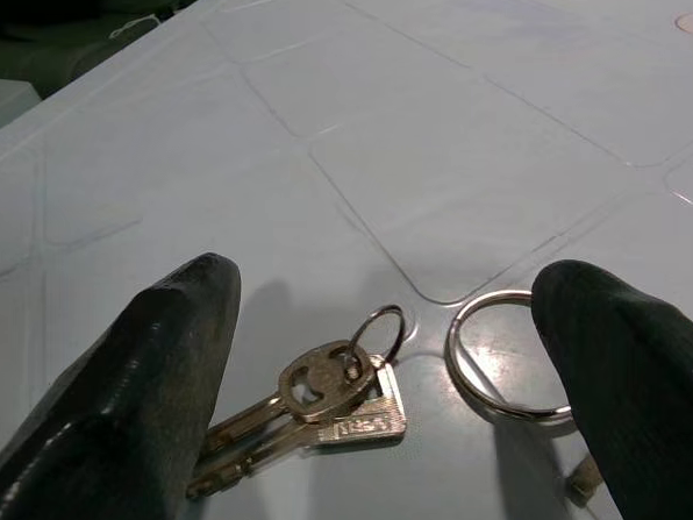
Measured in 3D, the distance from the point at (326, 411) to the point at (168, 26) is 33.3 cm.
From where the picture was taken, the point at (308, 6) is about 34.0 cm away.
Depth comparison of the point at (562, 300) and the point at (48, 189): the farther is the point at (48, 189).
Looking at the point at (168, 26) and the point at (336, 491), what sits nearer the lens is the point at (336, 491).
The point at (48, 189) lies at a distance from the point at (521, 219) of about 18.6 cm.
